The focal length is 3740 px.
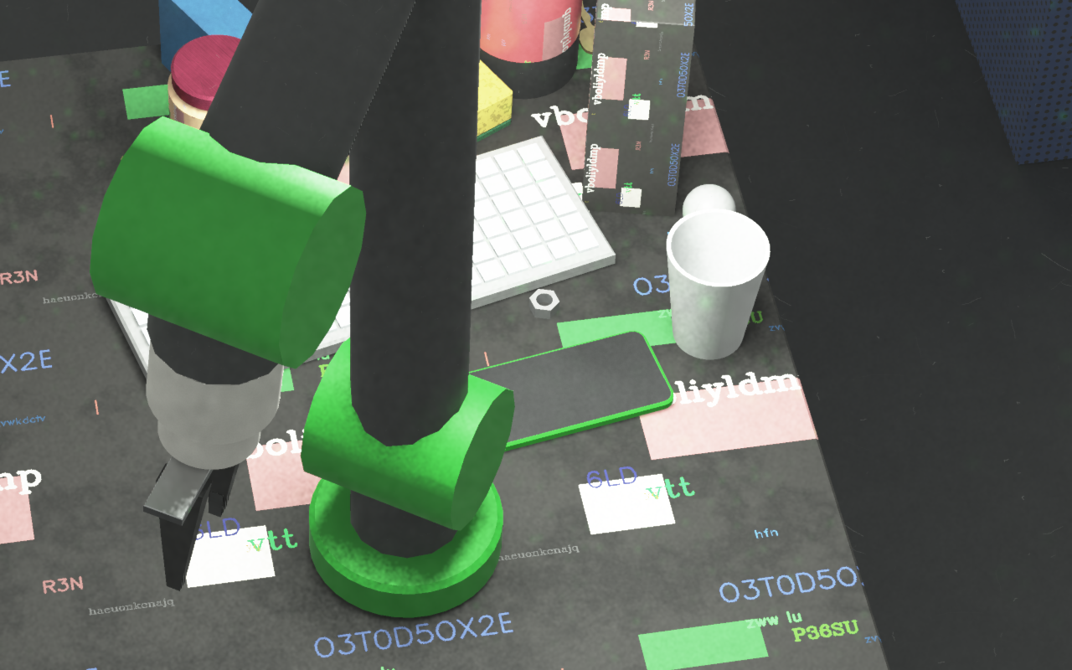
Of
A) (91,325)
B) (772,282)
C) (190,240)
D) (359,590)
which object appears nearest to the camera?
(190,240)

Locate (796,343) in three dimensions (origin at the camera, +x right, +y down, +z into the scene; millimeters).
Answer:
(273, 9, 3926)

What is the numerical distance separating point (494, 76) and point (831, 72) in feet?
4.601

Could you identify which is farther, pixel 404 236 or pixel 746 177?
pixel 746 177

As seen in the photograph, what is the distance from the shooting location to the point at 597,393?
8.775 ft

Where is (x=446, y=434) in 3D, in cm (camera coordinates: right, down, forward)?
(-5.8, 6.5, 244.0)

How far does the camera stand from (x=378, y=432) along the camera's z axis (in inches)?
96.22

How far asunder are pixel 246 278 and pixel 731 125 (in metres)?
2.258

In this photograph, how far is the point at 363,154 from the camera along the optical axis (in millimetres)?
2243

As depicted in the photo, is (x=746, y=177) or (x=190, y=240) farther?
(x=746, y=177)

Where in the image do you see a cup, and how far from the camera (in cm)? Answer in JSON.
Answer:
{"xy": [713, 280], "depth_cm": 272.1}

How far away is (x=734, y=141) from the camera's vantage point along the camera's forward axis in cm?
411.0

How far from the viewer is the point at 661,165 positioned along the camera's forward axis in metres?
2.756

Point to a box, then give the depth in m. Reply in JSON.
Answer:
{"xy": [637, 105], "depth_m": 2.708}

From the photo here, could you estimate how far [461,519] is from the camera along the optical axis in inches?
97.82

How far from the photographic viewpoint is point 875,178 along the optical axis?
408.3 centimetres

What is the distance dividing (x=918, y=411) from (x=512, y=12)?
3.921 feet

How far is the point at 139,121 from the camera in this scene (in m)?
2.838

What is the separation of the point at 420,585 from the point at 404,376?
0.197 metres
